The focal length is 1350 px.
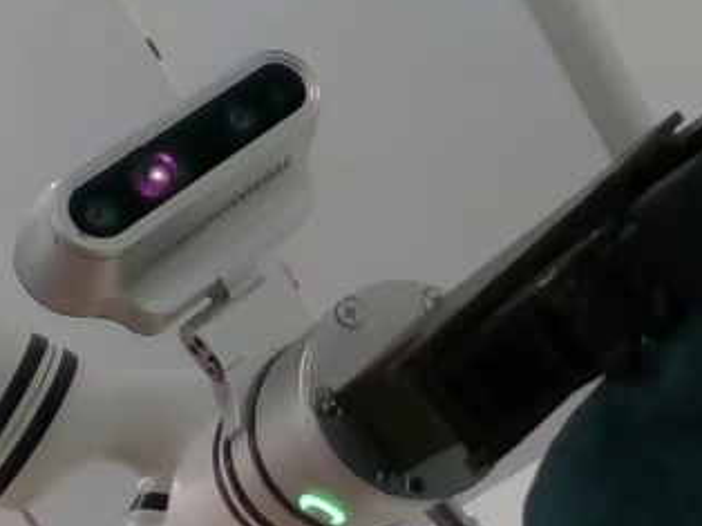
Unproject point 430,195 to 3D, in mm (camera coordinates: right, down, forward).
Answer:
(74, -63, 1263)

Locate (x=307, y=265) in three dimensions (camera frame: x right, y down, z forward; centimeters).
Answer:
(-4.1, 0.2, 127.4)

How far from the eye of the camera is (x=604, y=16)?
1.169m

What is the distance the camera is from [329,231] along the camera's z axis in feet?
4.166

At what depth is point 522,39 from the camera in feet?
4.070

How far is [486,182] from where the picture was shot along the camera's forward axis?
4.133 feet

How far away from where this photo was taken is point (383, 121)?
1251 mm

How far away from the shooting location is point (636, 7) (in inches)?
43.71

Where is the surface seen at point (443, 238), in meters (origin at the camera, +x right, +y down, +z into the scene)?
(0.087, -0.023, 1.269)

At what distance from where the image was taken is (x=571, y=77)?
125.2cm

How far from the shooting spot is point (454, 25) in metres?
1.237

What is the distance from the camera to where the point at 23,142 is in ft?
4.107
